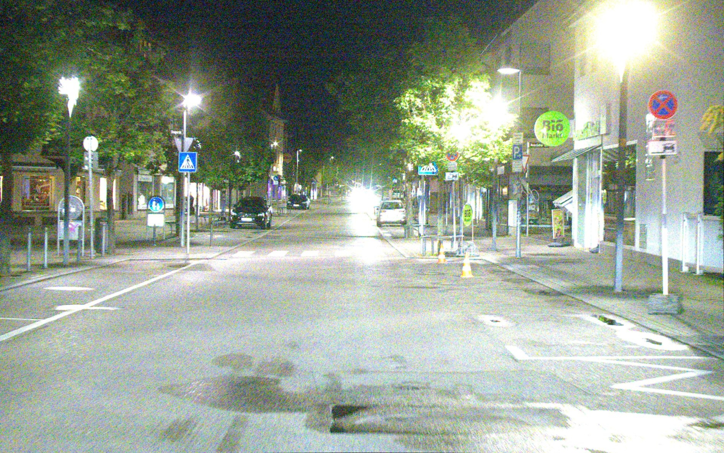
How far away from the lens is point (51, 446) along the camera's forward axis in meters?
8.41

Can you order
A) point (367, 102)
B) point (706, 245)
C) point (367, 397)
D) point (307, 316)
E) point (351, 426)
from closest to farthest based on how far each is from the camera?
1. point (351, 426)
2. point (367, 397)
3. point (307, 316)
4. point (706, 245)
5. point (367, 102)

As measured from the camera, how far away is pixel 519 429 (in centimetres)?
892

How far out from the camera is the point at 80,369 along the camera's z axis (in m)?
12.2

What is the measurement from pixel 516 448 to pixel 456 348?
587cm

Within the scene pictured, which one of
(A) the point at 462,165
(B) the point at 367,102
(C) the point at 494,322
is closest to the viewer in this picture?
(C) the point at 494,322

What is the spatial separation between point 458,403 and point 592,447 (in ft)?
6.54

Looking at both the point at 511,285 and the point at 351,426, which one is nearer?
the point at 351,426

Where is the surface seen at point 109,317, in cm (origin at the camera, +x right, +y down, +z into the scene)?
(-343, 130, 1776)

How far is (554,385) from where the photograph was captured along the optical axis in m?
11.1

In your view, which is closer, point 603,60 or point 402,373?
point 402,373

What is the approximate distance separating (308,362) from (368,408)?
290 cm

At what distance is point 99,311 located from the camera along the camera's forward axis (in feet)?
61.0

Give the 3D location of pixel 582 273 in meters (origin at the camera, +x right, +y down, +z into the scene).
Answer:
(4.71, 1.09, 27.39)

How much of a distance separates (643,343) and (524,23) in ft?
144

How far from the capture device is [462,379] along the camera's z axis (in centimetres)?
1134

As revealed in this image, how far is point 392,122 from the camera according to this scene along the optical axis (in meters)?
52.5

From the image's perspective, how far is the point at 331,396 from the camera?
34.3 feet

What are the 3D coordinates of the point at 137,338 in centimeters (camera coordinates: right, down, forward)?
(-259, 134, 1502)

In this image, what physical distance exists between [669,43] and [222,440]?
2345 cm

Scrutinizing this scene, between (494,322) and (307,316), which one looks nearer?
(494,322)

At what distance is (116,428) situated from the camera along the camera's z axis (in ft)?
29.6

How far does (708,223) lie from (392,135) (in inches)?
1080
